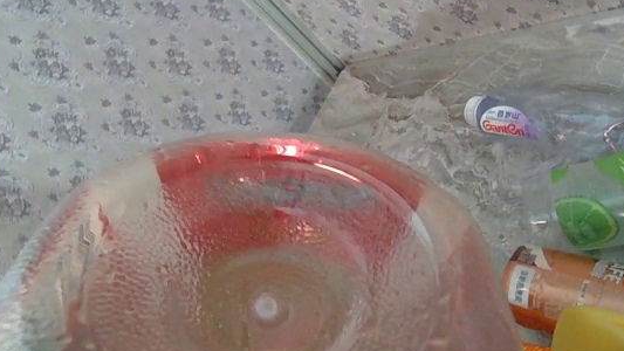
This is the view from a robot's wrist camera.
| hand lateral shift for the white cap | right: 153 millimeters |
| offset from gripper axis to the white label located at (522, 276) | right: 137 millimeters; down: 135 millimeters |
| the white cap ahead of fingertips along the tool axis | 386 millimeters |
